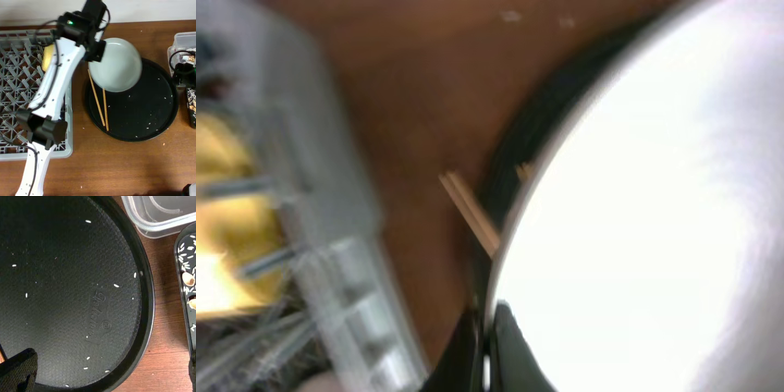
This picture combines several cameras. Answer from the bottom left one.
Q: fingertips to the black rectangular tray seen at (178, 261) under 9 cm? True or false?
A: False.
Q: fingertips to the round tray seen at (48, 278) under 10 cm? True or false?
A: False.
